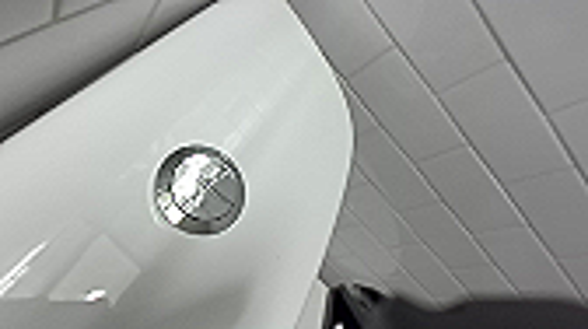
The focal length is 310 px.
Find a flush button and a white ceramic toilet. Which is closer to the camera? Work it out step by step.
Flush button: pixel (197, 180), depth: about 20.7 cm
White ceramic toilet: pixel (229, 89), depth: about 24.9 cm
Compare the depths: 20.7 < 24.9
Closer: flush button
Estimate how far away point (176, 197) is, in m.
0.195
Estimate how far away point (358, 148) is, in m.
0.471
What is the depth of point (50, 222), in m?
0.153
